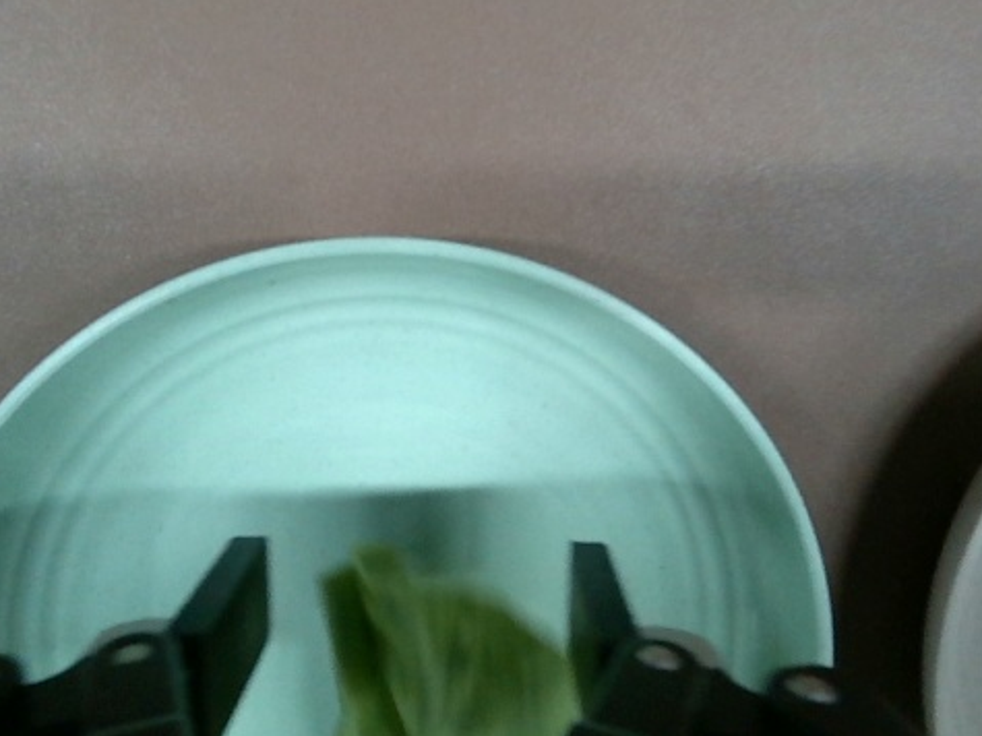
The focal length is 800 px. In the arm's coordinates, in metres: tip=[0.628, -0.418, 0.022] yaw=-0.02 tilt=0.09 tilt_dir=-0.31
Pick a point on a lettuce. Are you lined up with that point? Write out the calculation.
Lettuce: pixel (445, 672)
Spot straight below the gripper: (417, 599)
Error right in the picture ≈ 0.005 m
Error up in the picture ≈ -0.013 m
Picture right, in the arm's axes = (cos(yaw), sin(yaw)) = (cos(-0.02), sin(-0.02)) = (1.000, -0.020)
Picture up, in the arm's axes = (-sin(yaw), cos(yaw)) = (0.020, 1.000)
Move = error right × picture right + error up × picture up = 0.005 × (1.000, -0.020) + (-0.013) × (0.020, 1.000) = (0.005, -0.013) m
Goal = tip + move = (0.628, -0.418) + (0.005, -0.013) = (0.633, -0.431) m
Length of the move = √(0.005² + (-0.013)²) = 0.014 m
Lined up (within 0.02 m)? 0.014 < 0.02, so yes
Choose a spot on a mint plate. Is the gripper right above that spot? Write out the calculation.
Mint plate: pixel (358, 344)
Spot straight below the gripper: (417, 599)
Error right in the picture ≈ -0.011 m
Error up in the picture ≈ 0.052 m
Picture right, in the arm's axes = (cos(yaw), sin(yaw)) = (cos(-0.02), sin(-0.02)) = (1.000, -0.020)
Picture up, in the arm's axes = (-sin(yaw), cos(yaw)) = (0.020, 1.000)
Move = error right × picture right + error up × picture up = -0.011 × (1.000, -0.020) + 0.052 × (0.020, 1.000) = (-0.010, 0.052) m
Goal = tip + move = (0.628, -0.418) + (-0.010, 0.052) = (0.618, -0.366) m
Length of the move = √((-0.010)² + 0.052²) = 0.053 m
Lined up (within 0.02 m)? 0.053 ≥ 0.02, so no
